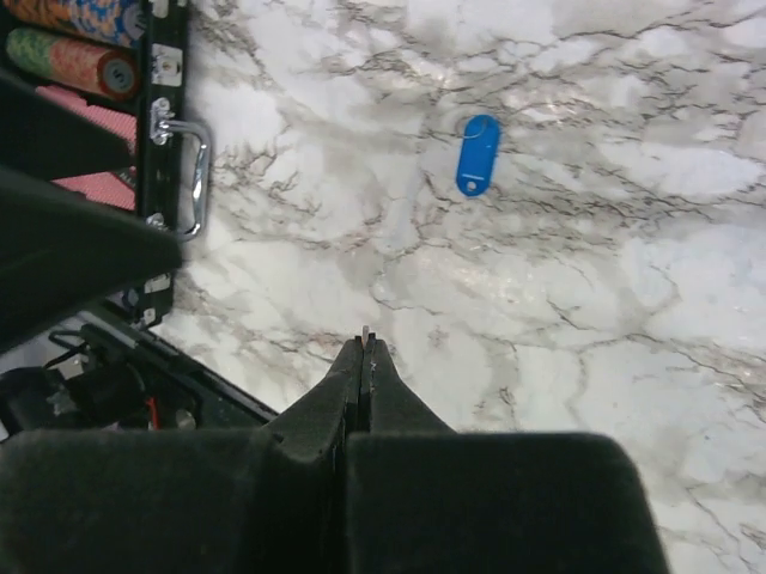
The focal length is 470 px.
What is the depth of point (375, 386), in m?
0.103
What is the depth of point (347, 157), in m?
0.336
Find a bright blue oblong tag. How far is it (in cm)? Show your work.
Position in the image: (482, 128)
Endpoints: (471, 196), (485, 115)
Size in the image = √((485 − 471)² + (196 − 115)²) = 82 px
Real size ≈ 4.9 cm
Depth = focal length × real size ÷ size in the image = 470 × 4.9 ÷ 82 = 28.1 cm
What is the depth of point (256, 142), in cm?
37.3
